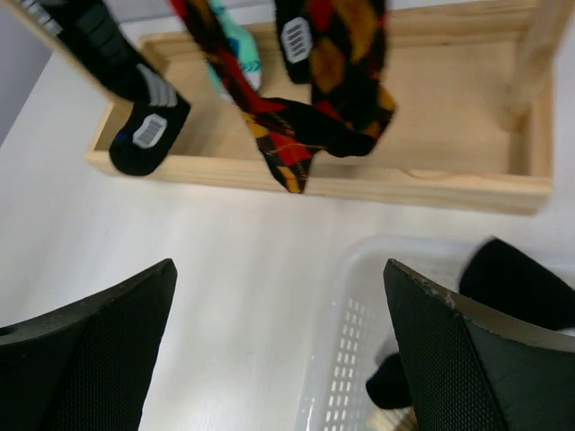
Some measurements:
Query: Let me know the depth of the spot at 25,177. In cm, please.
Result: 61.2
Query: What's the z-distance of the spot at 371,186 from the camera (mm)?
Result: 361
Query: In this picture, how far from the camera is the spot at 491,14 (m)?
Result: 0.388
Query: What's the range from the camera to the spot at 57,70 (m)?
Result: 0.710
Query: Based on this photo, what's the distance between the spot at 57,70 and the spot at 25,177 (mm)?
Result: 250
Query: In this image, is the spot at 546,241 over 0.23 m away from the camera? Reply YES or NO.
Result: YES
